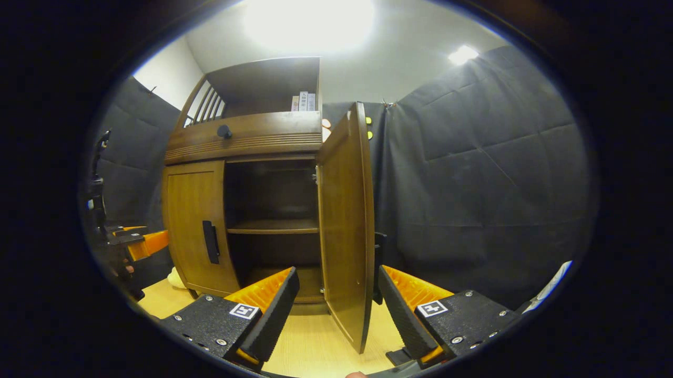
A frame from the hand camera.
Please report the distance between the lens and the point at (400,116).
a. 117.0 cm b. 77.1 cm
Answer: a. 117.0 cm
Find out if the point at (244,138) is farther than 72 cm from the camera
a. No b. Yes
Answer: a. No
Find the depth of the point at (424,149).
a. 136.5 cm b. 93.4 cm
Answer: b. 93.4 cm
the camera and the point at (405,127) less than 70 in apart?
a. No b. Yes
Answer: b. Yes
